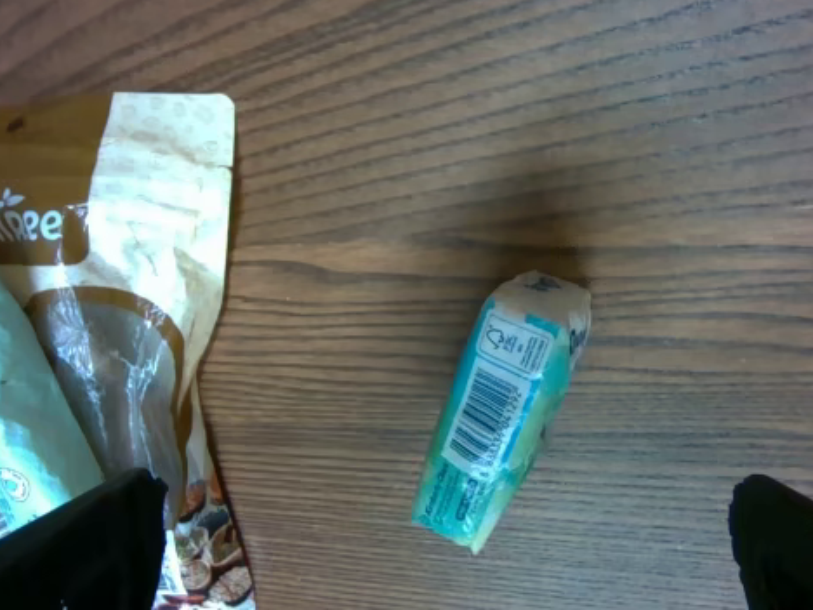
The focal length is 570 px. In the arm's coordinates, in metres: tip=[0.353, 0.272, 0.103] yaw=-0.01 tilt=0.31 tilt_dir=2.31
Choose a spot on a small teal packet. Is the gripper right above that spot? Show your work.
Small teal packet: pixel (530, 331)
Where the gripper would land: (505, 390)
Gap right in the image: about 0.006 m
Gap up in the image: about 0.016 m
Image right, in the arm's axes = (cos(yaw), sin(yaw)) = (cos(-0.01), sin(-0.01)) = (1.000, -0.010)
Image up, in the arm's axes = (-sin(yaw), cos(yaw)) = (0.010, 1.000)
Move = gap right * image right + gap up * image up = 0.006 * (1.000, -0.010) + 0.016 * (0.010, 1.000) = (0.006, 0.016) m
Target = tip + move = (0.353, 0.272) + (0.006, 0.016) = (0.359, 0.288) m
Length of the move = sqrt(0.006^2 + 0.016^2) = 0.017 m
Lined up (within 0.02 m)? 0.017 < 0.02, so yes
